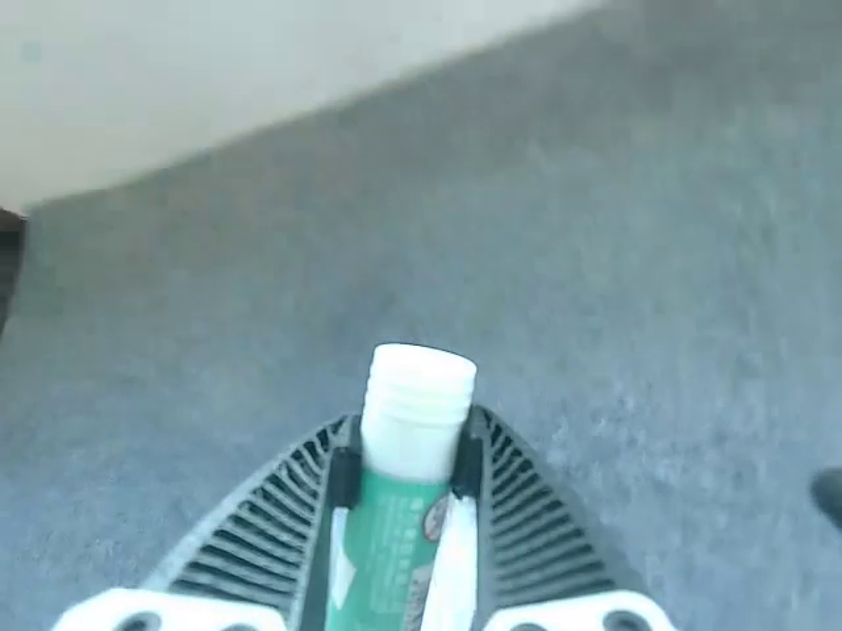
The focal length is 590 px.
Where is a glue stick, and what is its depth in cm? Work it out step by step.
Position in the image: (419, 393)
Endpoints: (362, 486), (448, 502)
Size in the image = √((448 - 362)² + (502 - 486)²) = 87 px
Real size ≈ 1.8 cm
Depth = focal length · real size / size in the image = 590 · 1.8 / 87 = 12.2 cm
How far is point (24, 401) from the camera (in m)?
0.583
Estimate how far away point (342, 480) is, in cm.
11.8
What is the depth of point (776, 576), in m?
0.281
